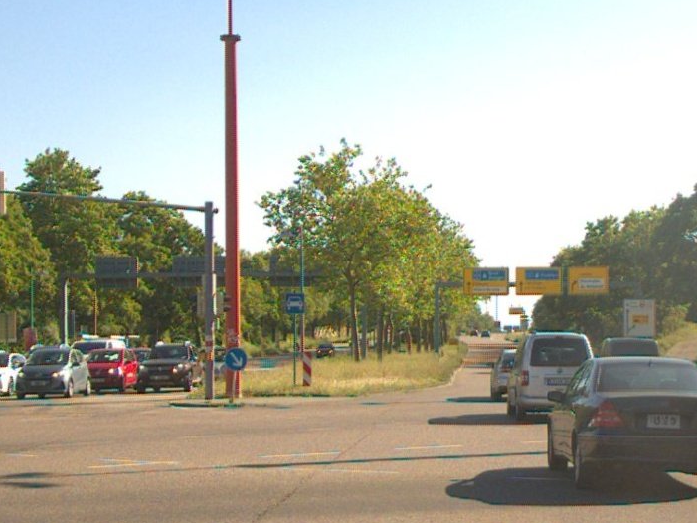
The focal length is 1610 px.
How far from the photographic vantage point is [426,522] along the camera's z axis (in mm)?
14100

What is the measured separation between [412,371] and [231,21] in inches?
690

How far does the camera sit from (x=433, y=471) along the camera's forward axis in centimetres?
1968

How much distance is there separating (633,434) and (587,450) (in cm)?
123

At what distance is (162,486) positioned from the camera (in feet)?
58.0

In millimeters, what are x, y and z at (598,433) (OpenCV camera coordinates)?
(2634, 1725, 16752)

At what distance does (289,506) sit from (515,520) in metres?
2.43

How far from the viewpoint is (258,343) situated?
43.0 metres

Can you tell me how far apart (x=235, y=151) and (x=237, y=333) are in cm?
509

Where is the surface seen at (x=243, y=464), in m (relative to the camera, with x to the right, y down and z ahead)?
(-1.35, 2.49, 20.69)

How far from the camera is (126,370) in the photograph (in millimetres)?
56810

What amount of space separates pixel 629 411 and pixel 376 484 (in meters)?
3.10

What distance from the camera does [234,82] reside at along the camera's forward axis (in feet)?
156

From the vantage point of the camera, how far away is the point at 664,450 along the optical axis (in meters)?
16.3

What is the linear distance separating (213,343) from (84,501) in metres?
29.5

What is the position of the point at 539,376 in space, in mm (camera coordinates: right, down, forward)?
(4005, 2297, 33480)

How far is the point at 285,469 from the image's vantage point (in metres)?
19.9

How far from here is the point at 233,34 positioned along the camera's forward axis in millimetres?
47790
